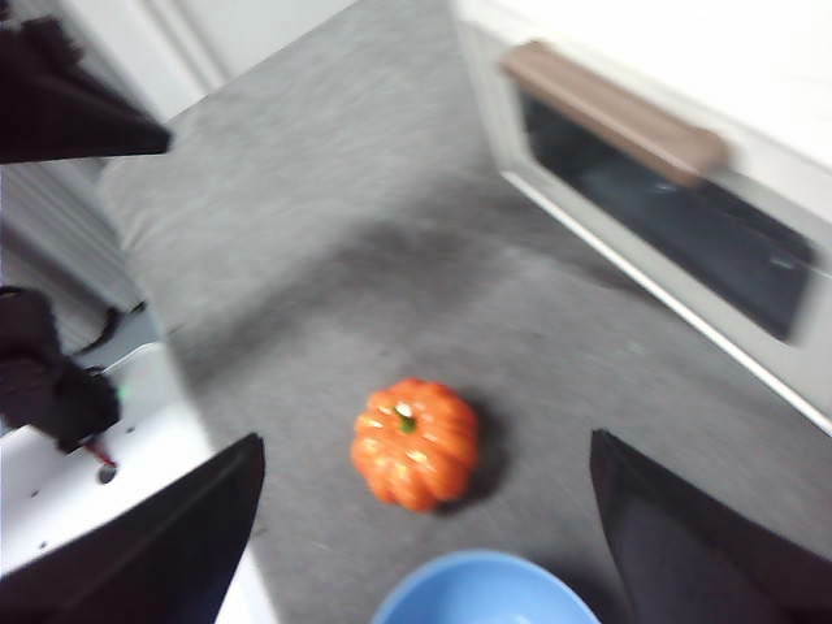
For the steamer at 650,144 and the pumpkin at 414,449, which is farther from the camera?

pumpkin

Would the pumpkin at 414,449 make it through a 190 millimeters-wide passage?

yep

